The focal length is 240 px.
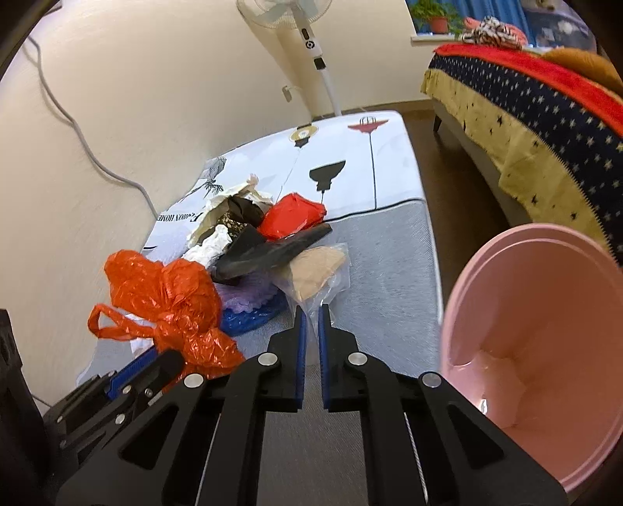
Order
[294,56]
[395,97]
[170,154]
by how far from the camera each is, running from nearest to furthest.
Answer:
1. [170,154]
2. [294,56]
3. [395,97]

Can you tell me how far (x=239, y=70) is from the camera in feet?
2.207

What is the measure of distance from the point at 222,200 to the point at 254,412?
0.748ft

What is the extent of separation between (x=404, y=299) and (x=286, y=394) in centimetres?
12.5

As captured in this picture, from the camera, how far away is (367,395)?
62 mm

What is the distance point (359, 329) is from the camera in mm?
164

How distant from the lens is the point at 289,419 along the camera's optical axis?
0.136 meters

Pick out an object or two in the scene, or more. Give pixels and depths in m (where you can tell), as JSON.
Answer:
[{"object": "wall cable", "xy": [78, 132]}, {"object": "black pouch", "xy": [269, 249]}, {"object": "standing fan", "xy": [312, 39]}, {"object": "pink bin", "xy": [545, 350]}, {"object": "star-patterned blanket", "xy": [545, 125]}, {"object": "red wrapper", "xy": [292, 216], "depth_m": 0.244}]

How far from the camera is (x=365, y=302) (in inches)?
6.94

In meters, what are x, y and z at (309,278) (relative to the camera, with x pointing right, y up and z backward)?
(-0.001, -0.013, -0.132)

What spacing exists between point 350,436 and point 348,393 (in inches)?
3.33

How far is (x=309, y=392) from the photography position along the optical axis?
146mm

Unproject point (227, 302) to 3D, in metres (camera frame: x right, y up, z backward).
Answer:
(-0.072, -0.040, -0.195)

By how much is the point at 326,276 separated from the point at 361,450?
0.363 feet

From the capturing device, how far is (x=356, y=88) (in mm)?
1154

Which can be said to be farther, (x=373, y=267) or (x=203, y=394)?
(x=373, y=267)

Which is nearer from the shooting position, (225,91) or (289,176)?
(289,176)

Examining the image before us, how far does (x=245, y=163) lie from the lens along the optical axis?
18.52 inches
